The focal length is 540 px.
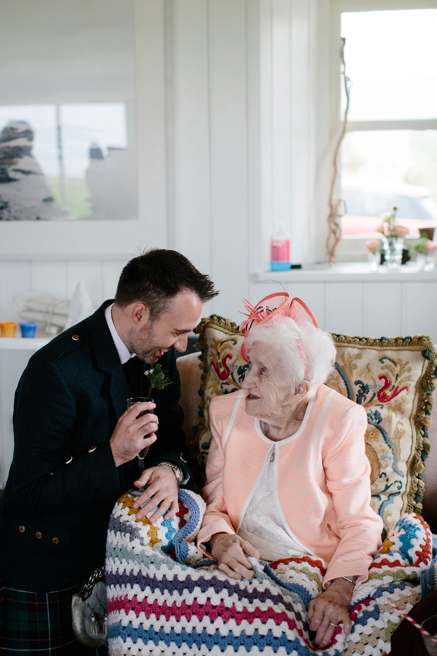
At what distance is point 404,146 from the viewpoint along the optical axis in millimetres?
2965

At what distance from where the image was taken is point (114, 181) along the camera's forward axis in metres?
2.60

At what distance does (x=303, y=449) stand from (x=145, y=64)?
1933mm

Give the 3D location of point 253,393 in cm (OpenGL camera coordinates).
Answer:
(10, -18, -149)

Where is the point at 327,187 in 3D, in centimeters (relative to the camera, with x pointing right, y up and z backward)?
(61, 78, -304)

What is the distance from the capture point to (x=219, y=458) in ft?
5.24

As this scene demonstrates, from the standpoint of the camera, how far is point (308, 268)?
9.26ft

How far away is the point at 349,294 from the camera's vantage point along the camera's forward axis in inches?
101

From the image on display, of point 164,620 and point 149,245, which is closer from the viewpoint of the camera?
point 164,620

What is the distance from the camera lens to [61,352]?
1430 mm

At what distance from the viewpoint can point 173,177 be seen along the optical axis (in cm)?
255

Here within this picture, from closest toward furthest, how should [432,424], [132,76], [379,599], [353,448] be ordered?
[379,599] < [353,448] < [432,424] < [132,76]

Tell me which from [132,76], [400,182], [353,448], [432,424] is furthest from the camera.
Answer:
[400,182]

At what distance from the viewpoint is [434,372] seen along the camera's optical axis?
1.57 metres

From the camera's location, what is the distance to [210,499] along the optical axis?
5.17ft

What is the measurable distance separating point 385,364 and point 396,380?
0.18 ft

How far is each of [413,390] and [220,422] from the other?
1.86ft

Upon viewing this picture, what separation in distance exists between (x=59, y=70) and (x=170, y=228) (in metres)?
0.90

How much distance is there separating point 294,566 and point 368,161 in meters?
2.33

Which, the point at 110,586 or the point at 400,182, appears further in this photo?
the point at 400,182

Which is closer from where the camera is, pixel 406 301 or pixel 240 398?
pixel 240 398

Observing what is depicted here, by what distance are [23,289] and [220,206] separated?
109cm

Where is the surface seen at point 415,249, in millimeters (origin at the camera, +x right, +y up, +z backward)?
(984, 392, -2723)
